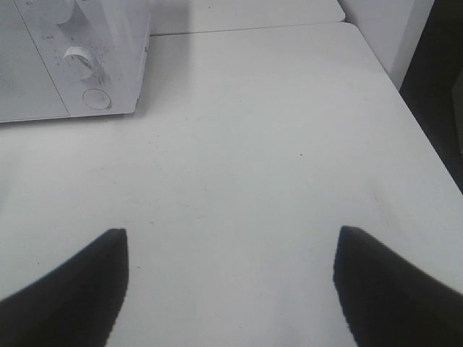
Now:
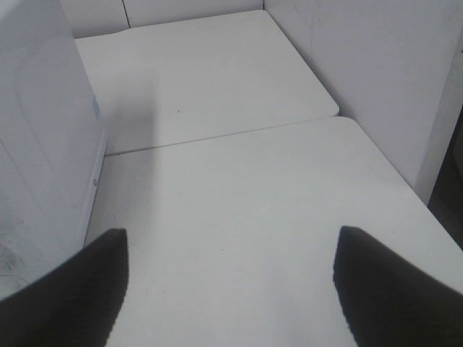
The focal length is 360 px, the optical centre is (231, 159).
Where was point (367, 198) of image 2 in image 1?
[353, 79]
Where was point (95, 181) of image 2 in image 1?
[146, 48]
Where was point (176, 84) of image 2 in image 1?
out of view
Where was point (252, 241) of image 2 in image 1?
[262, 98]
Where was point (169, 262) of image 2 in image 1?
[202, 106]
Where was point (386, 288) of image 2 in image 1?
on the gripper
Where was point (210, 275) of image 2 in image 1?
[231, 115]
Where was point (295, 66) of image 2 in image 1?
out of view
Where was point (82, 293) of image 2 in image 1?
on the gripper
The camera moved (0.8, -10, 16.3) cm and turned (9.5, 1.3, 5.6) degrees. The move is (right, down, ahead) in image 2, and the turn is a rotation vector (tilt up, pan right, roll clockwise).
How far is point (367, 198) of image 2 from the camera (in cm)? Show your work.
Match in image 1: (353, 79)
Lens distortion: small
With the camera's turn undone = (353, 79) rotated by (-9.5, -1.3, -5.6) degrees = (336, 130)
Shift in y = 130 - 198 = -68 px
Pixels from centre = 130 - 159 = -29 px
Depth = (focal length · move down - pixels from centre · move ahead) / shift = (360 · (-10) - (-29) · 16.3) / (-68) = (-3600 - (-472.7)) / (-68) = -3127.3 / (-68) = 46.0 cm
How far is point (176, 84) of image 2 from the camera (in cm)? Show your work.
Match in image 1: out of view, so can't triangulate
Depth ≈ 74.9 cm
